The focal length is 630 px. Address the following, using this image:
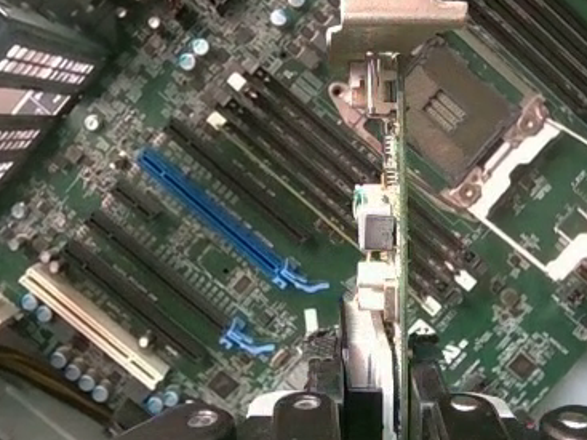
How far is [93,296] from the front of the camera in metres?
0.332

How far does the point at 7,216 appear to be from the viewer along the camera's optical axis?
330 mm

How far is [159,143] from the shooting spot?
12.62 inches

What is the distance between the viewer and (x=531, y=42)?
30.3 centimetres

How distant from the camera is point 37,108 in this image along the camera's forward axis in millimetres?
287

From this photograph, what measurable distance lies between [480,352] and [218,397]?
0.140 metres

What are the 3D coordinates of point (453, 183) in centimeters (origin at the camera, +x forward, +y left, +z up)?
(31.5, -8.1, 1.9)

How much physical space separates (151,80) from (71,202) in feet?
0.243

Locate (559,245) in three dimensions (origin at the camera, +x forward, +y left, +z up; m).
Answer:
(0.321, -0.139, -0.013)

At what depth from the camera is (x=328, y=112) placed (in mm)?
314

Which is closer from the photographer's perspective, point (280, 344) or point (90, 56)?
point (90, 56)

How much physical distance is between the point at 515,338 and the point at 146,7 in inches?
9.98

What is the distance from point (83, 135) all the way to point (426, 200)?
0.176 metres

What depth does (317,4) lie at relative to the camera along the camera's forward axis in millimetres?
306

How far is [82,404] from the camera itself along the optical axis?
1.099 feet

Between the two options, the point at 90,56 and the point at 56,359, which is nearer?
the point at 90,56

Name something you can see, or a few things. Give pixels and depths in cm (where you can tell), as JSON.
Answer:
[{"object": "motherboard", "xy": [133, 168], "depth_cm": 32.3}, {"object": "gpu", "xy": [399, 312]}]
